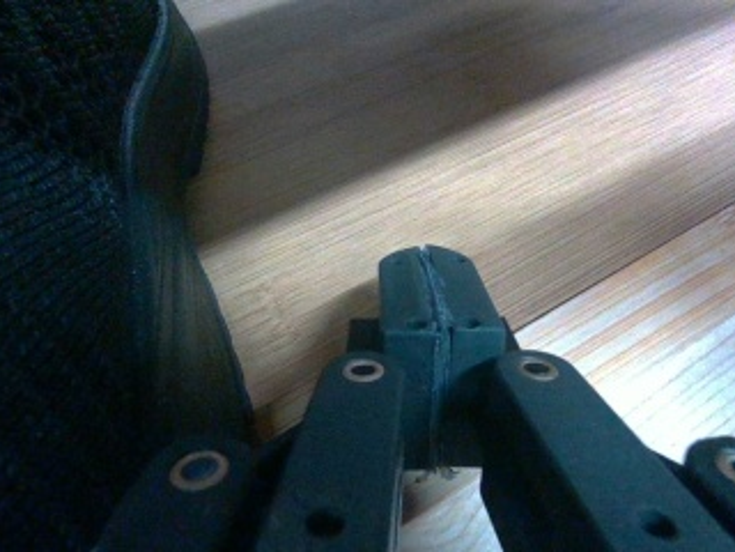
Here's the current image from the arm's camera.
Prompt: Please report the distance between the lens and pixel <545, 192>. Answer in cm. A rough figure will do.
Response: ~13 centimetres

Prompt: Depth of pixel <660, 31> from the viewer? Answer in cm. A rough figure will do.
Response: ~17 centimetres

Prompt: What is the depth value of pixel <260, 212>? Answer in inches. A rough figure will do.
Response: ~5 inches

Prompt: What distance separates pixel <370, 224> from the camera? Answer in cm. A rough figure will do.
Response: ~13 centimetres

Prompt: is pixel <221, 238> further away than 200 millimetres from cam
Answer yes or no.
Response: No

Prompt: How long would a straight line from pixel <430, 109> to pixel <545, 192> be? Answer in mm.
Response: ~45 millimetres

